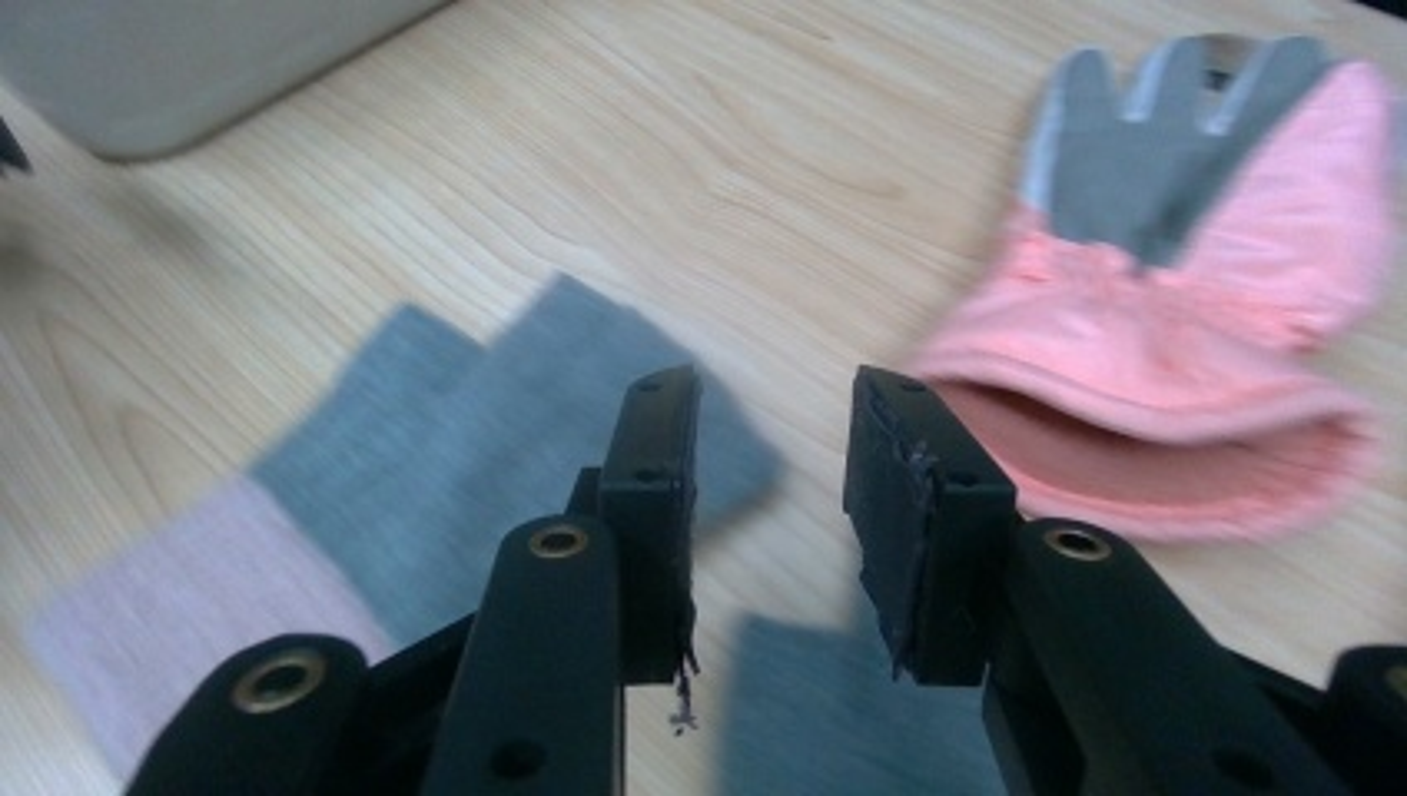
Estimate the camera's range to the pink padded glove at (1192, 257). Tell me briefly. The distance between the lens and the pink padded glove at (1192, 257) is 19.3 cm.
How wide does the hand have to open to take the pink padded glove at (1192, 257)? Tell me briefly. The span of the pink padded glove at (1192, 257) from edge to edge is 10.1 cm.
